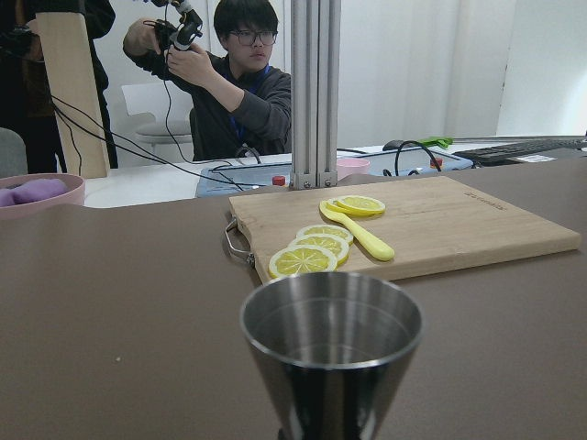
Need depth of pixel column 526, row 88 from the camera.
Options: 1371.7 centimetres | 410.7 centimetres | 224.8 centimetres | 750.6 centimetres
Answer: 224.8 centimetres
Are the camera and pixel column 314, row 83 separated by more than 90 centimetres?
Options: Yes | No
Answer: No
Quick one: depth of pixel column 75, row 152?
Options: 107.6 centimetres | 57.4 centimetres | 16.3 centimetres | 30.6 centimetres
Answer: 107.6 centimetres
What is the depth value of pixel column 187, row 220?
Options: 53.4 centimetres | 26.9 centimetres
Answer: 53.4 centimetres
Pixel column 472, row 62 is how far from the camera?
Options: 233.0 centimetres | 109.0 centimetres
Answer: 233.0 centimetres
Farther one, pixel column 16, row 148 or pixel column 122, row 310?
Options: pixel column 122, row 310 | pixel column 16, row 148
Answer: pixel column 16, row 148
